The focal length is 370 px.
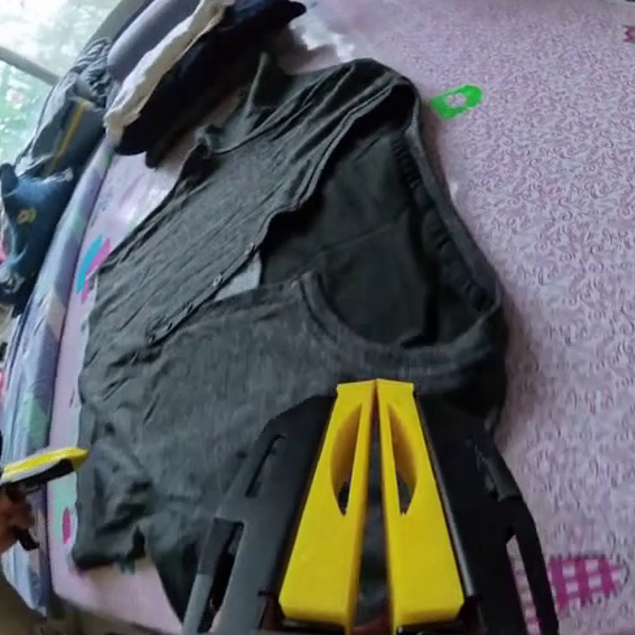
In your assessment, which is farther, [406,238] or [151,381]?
[151,381]

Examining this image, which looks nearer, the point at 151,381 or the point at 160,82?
the point at 151,381

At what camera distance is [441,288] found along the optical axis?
0.202 meters

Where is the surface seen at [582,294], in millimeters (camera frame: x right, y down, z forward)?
(131, -17, 155)

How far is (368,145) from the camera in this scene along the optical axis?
28.0 centimetres

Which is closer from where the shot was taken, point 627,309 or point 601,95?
point 627,309

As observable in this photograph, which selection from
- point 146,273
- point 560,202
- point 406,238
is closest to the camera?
point 560,202

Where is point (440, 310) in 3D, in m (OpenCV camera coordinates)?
(0.068, -0.005, 0.198)

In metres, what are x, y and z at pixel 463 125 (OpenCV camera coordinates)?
(0.101, -0.145, 0.240)

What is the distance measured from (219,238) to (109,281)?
0.318 metres

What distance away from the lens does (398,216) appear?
239 mm

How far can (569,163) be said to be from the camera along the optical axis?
0.181 m

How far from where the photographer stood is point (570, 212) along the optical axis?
172mm

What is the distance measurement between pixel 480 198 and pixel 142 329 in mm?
378

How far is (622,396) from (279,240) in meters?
0.265

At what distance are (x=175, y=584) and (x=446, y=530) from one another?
0.277 m

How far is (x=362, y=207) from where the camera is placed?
0.261 meters

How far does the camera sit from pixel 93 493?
1.306ft

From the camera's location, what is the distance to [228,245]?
35.3 cm

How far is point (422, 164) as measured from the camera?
23.1cm

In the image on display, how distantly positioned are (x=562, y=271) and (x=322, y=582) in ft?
0.604

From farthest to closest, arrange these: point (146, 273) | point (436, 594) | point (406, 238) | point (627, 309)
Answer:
point (146, 273) → point (406, 238) → point (627, 309) → point (436, 594)

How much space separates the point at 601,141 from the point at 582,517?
0.708 ft
